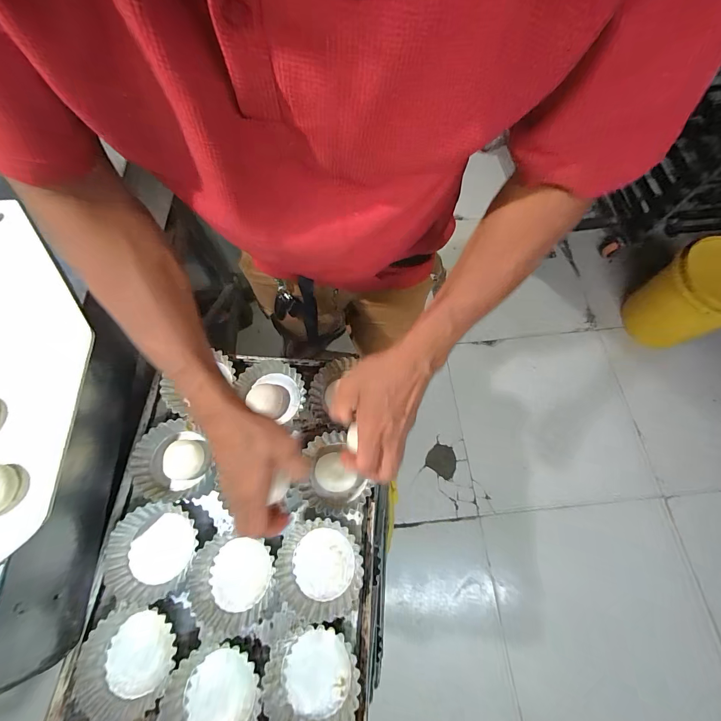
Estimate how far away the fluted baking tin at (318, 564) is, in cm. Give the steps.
Edge pixels: (318, 518), (318, 623)
Physical size ≈ 12.5 cm
Apparent size = 623 − 518 = 105 px
Focal length ≈ 330 px
Depth = focal length × physical size ÷ apparent size = 330 × 12.5 ÷ 105 = 39.3 cm
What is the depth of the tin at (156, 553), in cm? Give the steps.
Edge pixels: (150, 502), (150, 604)
Physical size ≈ 12.2 cm
Apparent size = 604 − 502 = 102 px
Depth = focal length × physical size ÷ apparent size = 330 × 12.2 ÷ 102 = 39.5 cm
